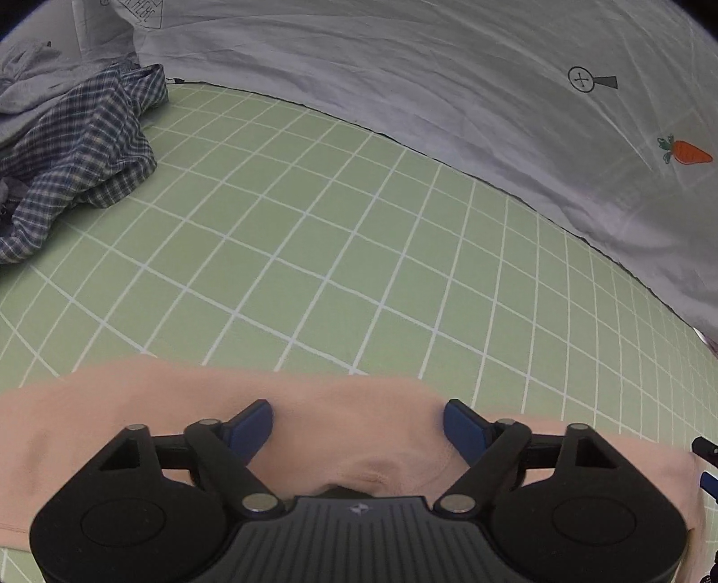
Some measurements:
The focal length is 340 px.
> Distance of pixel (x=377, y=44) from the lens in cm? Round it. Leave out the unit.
26
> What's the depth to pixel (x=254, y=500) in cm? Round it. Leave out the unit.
6
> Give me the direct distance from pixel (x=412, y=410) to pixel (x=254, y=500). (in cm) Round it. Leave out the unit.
11
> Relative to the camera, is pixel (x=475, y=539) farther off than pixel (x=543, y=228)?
nope
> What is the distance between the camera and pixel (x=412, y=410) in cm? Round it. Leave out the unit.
16
